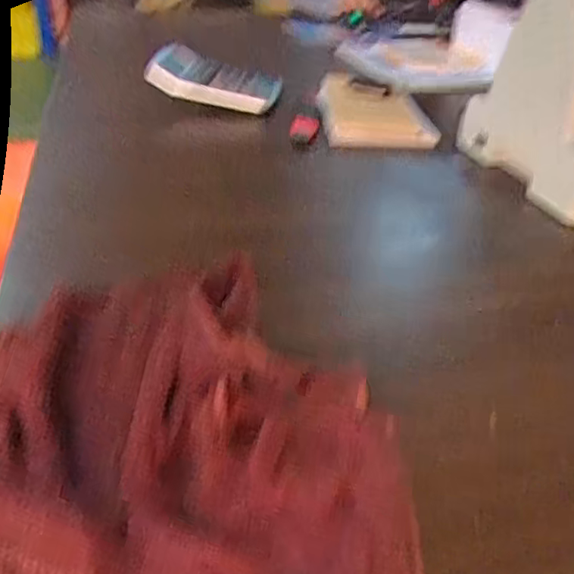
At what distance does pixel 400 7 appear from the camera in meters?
1.40

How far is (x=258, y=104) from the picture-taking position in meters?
0.81

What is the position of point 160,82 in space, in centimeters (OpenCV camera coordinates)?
(-17.3, -28.2, 81.4)

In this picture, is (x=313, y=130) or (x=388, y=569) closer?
(x=388, y=569)

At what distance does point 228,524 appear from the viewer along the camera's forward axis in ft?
0.86

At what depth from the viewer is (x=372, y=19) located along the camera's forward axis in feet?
4.78

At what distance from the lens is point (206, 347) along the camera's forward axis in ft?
1.13

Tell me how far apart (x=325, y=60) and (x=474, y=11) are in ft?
1.15

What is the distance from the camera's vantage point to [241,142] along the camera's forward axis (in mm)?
772

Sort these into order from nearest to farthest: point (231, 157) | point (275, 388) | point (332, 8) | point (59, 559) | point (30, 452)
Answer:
point (59, 559) → point (30, 452) → point (275, 388) → point (231, 157) → point (332, 8)

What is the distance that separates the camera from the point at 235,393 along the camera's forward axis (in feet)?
1.04

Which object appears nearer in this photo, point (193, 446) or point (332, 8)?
point (193, 446)

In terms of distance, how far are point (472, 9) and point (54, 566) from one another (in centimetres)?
124.8

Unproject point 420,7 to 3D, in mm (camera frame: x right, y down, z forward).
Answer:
(300, -627, 1329)

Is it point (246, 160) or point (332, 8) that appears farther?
point (332, 8)

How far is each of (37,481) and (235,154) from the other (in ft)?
1.95

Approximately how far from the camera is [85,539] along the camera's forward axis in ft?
0.80

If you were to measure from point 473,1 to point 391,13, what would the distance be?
309mm

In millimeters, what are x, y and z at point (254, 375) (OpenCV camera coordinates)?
(-18, 49, 325)

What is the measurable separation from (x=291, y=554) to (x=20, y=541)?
113mm

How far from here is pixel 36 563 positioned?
238 millimetres

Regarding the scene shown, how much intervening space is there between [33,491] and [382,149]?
1.988ft

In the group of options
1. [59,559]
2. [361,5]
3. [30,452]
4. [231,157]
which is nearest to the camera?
[59,559]
